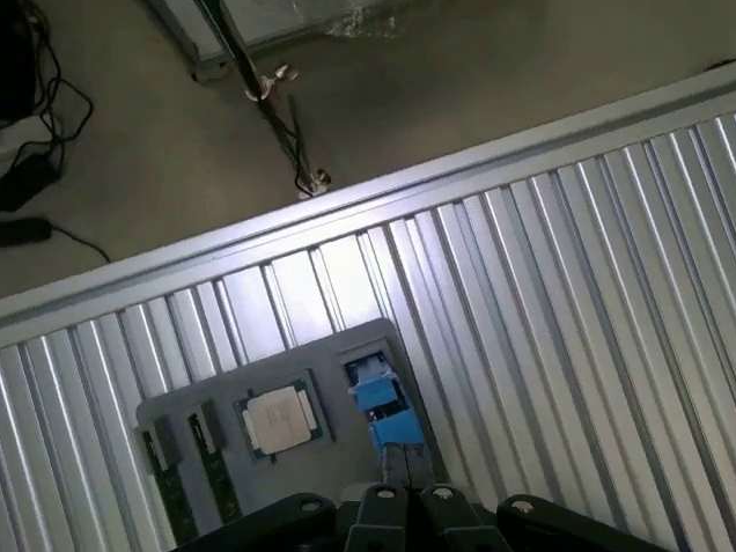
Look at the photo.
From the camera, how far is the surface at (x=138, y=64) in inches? 48.5 inches
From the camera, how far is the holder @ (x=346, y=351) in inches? 13.3 inches
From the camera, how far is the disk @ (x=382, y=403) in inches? 7.4 inches
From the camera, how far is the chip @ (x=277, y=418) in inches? 12.8 inches
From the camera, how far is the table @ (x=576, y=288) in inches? 14.1 inches
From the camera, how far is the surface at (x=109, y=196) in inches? 47.1 inches
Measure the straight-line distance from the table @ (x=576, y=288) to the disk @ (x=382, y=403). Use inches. 9.3 inches
